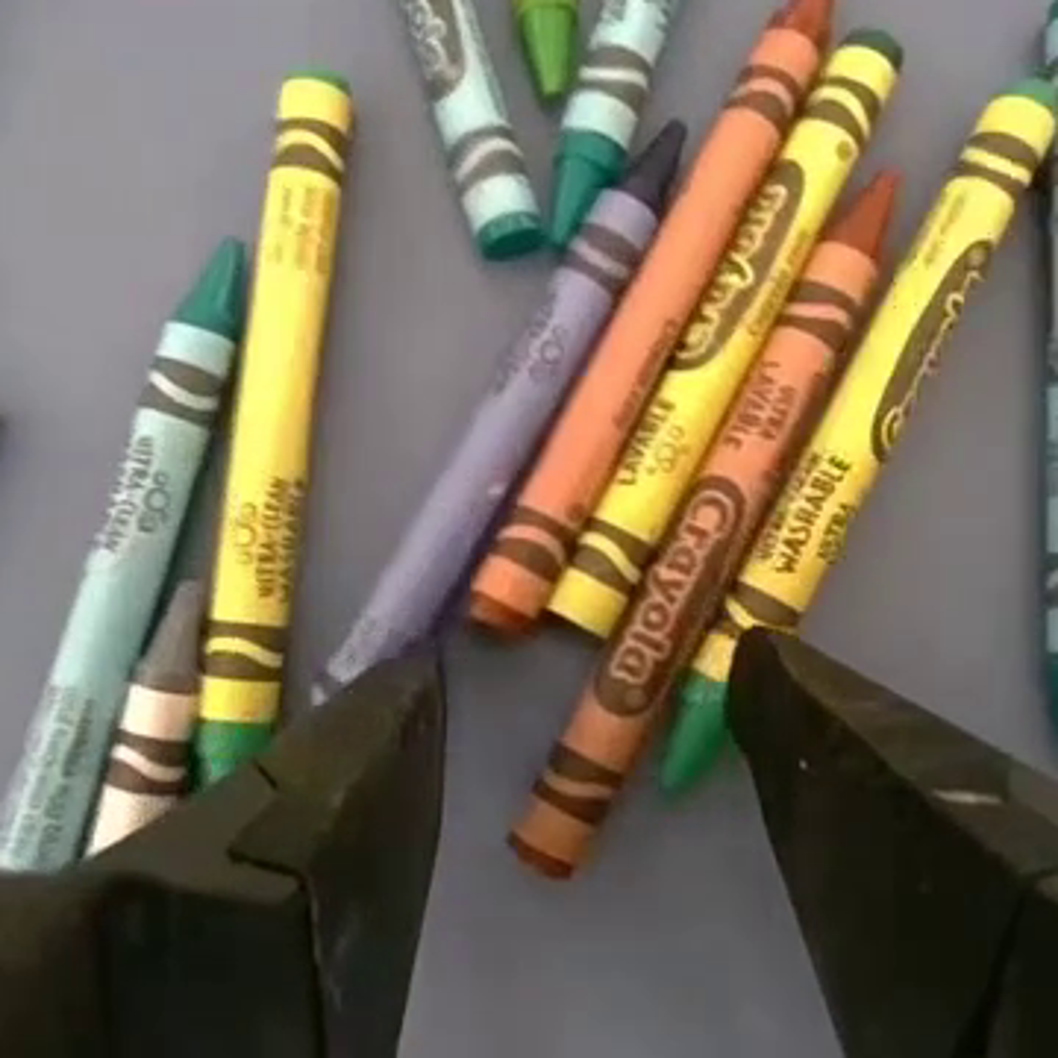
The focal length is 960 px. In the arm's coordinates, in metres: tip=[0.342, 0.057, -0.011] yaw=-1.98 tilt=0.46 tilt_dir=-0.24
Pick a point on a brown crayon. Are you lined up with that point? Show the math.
Brown crayon: pixel (680, 589)
Where the gripper would land: (610, 685)
Gap right in the image ≈ 0.008 m
Gap up in the image ≈ 0.011 m
Image right, in the arm's axes = (cos(yaw), sin(yaw)) = (cos(-1.98), sin(-1.98)) = (-0.398, -0.917)
Image up, in the arm's axes = (-sin(yaw), cos(yaw)) = (0.917, -0.398)
Move = gap right × image right + gap up × image up = 0.008 × (-0.398, -0.917) + 0.011 × (0.917, -0.398) = (0.007, -0.012) m
Target = tip + move = (0.342, 0.057) + (0.007, -0.012) = (0.349, 0.045) m
Distance to move = √(0.007² + (-0.012)²) = 0.014 m
Lined up (within 0.02 m)? 0.014 < 0.02, so yes
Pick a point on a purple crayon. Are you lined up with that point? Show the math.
Purple crayon: pixel (504, 483)
Where the gripper would land: (610, 685)
Gap right in the image ≈ -0.012 m
Gap up in the image ≈ 0.023 m
Image right, in the arm's axes = (cos(yaw), sin(yaw)) = (cos(-1.98), sin(-1.98)) = (-0.398, -0.917)
Image up, in the arm's axes = (-sin(yaw), cos(yaw)) = (0.917, -0.398)
Move = gap right × image right + gap up × image up = -0.012 × (-0.398, -0.917) + 0.023 × (0.917, -0.398) = (0.026, 0.002) m
Target = tip + move = (0.342, 0.057) + (0.026, 0.002) = (0.368, 0.059) m
Distance to move = √(0.026² + 0.002²) = 0.026 m
Lined up (within 0.02 m)? 0.026 ≥ 0.02, so no
